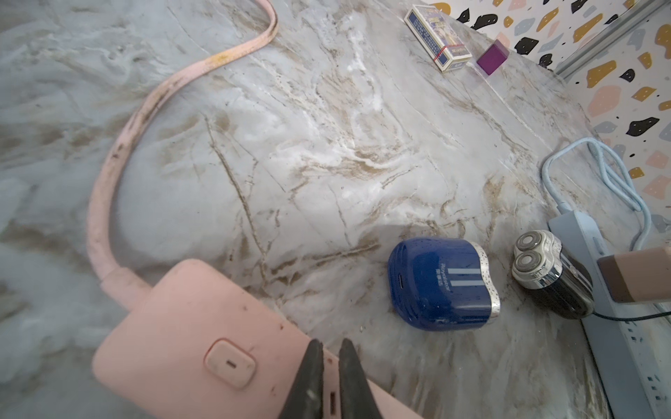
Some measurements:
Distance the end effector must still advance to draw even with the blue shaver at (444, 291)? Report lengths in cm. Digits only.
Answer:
3.9
